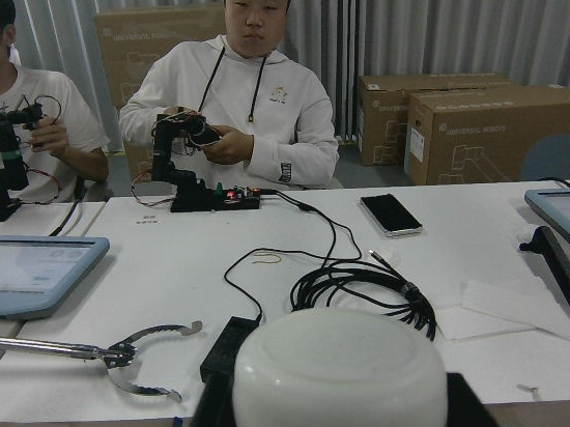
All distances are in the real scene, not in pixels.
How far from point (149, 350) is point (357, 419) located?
0.650 meters

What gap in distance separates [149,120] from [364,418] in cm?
138.2

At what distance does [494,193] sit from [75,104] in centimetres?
119.0

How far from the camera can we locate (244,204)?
1.080 metres

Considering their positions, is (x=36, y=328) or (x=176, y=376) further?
(x=36, y=328)

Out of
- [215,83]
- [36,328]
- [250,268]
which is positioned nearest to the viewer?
[36,328]

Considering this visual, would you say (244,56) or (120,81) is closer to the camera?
(244,56)

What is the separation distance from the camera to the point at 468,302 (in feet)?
2.512

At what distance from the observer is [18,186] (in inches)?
42.89

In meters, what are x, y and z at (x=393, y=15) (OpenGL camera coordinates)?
(0.686, 1.256, -3.059)

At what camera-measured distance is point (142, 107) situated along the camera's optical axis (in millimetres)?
1437

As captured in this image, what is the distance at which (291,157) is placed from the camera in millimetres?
1340

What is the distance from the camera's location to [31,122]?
112.0 cm

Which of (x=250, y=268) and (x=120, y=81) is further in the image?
(x=120, y=81)

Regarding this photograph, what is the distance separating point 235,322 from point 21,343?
0.976 ft

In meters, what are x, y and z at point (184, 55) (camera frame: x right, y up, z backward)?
(-0.287, 0.455, -1.406)

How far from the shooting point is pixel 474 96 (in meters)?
2.682

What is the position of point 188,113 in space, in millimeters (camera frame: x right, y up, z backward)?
(-222, 229, -1117)

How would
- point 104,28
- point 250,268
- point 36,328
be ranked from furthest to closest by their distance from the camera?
point 104,28
point 250,268
point 36,328

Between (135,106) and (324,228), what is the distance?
0.778m

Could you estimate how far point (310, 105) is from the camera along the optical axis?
4.681 feet

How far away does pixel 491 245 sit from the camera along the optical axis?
90.9 cm

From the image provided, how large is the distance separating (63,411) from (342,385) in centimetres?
61.8
